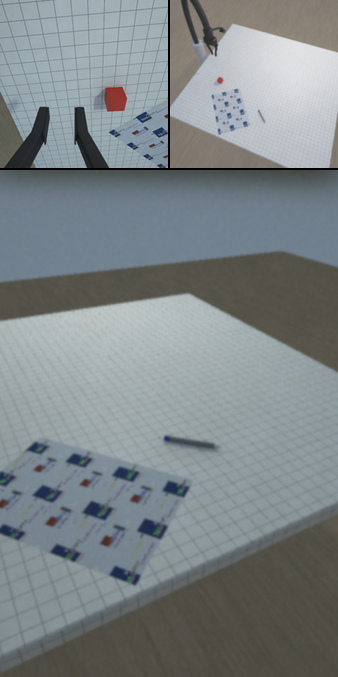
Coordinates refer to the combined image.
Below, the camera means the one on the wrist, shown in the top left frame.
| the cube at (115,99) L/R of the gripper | right |
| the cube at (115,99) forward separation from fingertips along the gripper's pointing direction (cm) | 12 |
